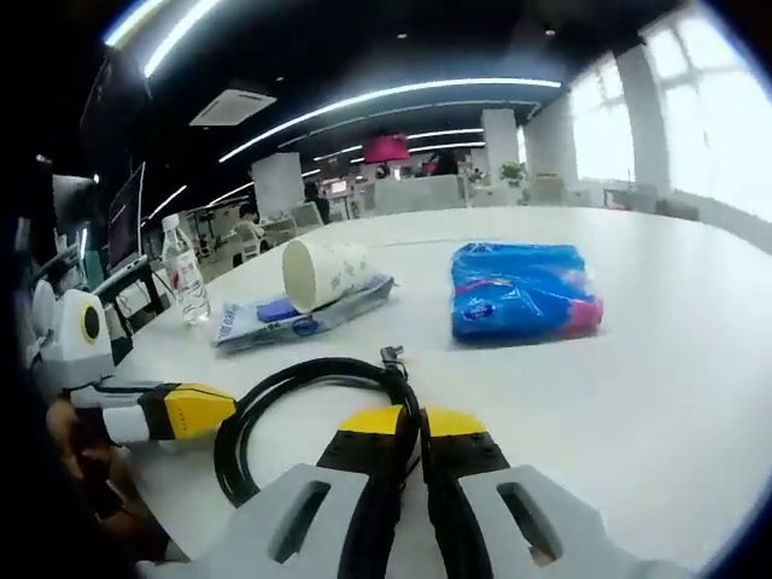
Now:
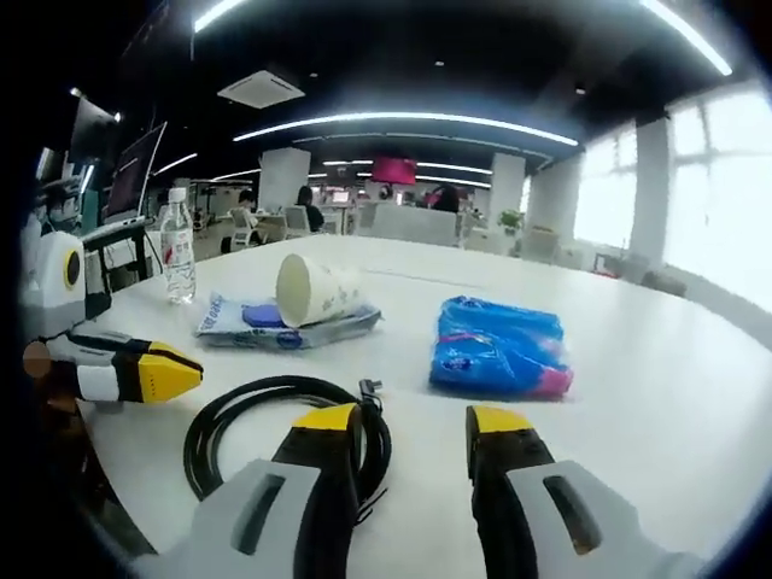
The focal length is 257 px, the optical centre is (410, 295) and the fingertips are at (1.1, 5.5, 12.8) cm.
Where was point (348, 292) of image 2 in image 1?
[354, 265]
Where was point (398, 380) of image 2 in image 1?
[421, 342]
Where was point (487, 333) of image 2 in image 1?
[506, 275]
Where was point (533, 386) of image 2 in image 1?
[563, 322]
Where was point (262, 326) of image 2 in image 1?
[276, 319]
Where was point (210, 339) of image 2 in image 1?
[229, 346]
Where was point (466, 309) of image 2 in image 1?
[478, 255]
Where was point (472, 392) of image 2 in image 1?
[499, 339]
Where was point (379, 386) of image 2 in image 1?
[400, 351]
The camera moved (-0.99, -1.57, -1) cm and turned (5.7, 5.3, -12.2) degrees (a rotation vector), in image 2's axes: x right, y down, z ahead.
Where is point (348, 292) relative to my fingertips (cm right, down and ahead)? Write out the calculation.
Same point in image 1: (354, 265)
Lens distortion: small
Corrected for the turn = (354, 265) rotated by (-5.7, -5.3, 12.2) degrees = (334, 276)
Shift in y = 276 - 292 = -16 px
Pixels from centre = 276 - 295 = -19 px
Depth = (focal length * move down - pixels from centre * move ahead) / shift = (257 * (-1.57) - (-19) * (-1)) / (-16) = (-403.49 - 19) / (-16) = -422.49 / (-16) = 26.4 cm
Right of the camera = (x - centre x) * depth / focal length = (348 - 410) * 26.4 / 257 = -6.4 cm
Down from the camera = (y - centre y) * depth / focal length = (292 - 295) * 26.4 / 257 = -0.3 cm
From the fingertips = (right, down, depth) - fingertips = (-6.4, -0.3, 26.4) - (1.1, 5.5, 12.8) = (-7.5, -5.8, 13.6) cm
Between the fingers? no
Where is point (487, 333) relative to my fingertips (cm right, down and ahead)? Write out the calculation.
Same point in image 1: (506, 275)
Lens distortion: too large to triangulate
Estimated depth: about 23.0 cm
Right of the camera: about 7.2 cm
Down from the camera: about 3.6 cm
From the fingertips = (right, down, depth) - fingertips = (7.2, 3.6, 23.0) - (1.1, 5.5, 12.8) = (6.1, -1.9, 10.2) cm
Between the fingers? no
